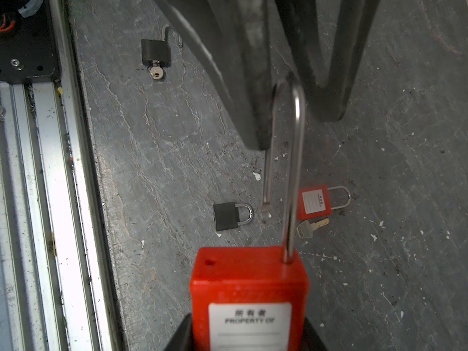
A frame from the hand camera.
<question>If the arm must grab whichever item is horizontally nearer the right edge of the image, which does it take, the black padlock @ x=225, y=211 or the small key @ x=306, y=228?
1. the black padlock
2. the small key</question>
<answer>2. the small key</answer>
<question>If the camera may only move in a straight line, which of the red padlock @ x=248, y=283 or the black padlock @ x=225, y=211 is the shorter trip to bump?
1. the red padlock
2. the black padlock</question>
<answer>1. the red padlock</answer>
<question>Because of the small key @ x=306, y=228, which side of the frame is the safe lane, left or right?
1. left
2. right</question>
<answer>1. left</answer>
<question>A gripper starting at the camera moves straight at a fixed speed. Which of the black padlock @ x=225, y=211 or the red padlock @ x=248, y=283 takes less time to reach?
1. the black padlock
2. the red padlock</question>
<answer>2. the red padlock</answer>
